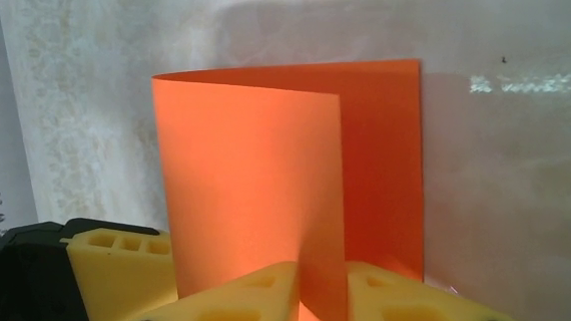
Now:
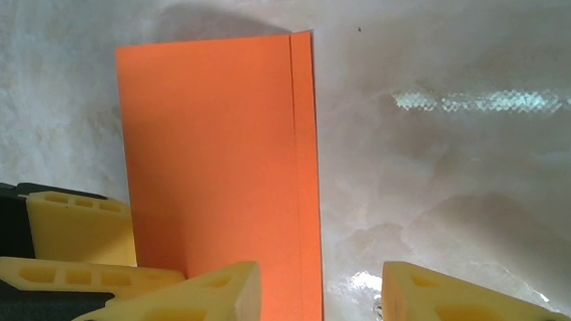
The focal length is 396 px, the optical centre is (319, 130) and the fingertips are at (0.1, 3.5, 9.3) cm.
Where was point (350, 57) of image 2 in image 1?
[484, 100]
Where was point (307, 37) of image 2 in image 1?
[413, 67]
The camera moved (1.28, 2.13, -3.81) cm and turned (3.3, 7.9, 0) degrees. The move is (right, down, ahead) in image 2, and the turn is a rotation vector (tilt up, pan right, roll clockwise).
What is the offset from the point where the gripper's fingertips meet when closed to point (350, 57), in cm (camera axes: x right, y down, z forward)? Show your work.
In image 1: (484, 100)
Lens distortion: small
Corrected for the turn = (484, 100) rotated by (-3.3, -7.9, 0) degrees = (423, 124)
Shift in x = 423 - 350 = 73 px
Pixels from centre = 423 - 319 = 104 px
Depth = (focal length · move right - pixels from centre · move ahead) / shift = (396 · 1.28 - 104 · (-3.81)) / 73 = (506.88 - (-396.24)) / 73 = 903.12 / 73 = 12.4 cm
Right of the camera = (x - centre x) · depth / focal length = (350 - 319) · 12.4 / 396 = 1.0 cm
Down from the camera = (y - centre y) · depth / focal length = (57 - 130) · 12.4 / 396 = -2.3 cm
From the fingertips = (right, down, depth) - fingertips = (1.0, -2.3, 12.4) - (0.1, 3.5, 9.3) = (0.9, -5.8, 3.1) cm
Between the fingers? no
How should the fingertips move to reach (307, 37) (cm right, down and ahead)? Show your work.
In image 1: (413, 67)
Lens distortion: small
Corrected for the turn = (413, 67) rotated by (-3.3, -7.9, 0) degrees = (356, 91)
Shift in y = 91 - 37 = 54 px
Pixels from centre = 91 - 130 = -39 px
Depth = (focal length · move down - pixels from centre · move ahead) / shift = (396 · 2.13 - (-39) · (-3.81)) / 54 = (843.48 - 148.59) / 54 = 694.89 / 54 = 12.9 cm
Right of the camera = (x - centre x) · depth / focal length = (307 - 319) · 12.9 / 396 = -0.4 cm
Down from the camera = (y - centre y) · depth / focal length = (37 - 130) · 12.9 / 396 = -3.0 cm
From the fingertips = (right, down, depth) - fingertips = (-0.4, -3.0, 12.9) - (0.1, 3.5, 9.3) = (-0.5, -6.5, 3.6) cm
Between the fingers? no
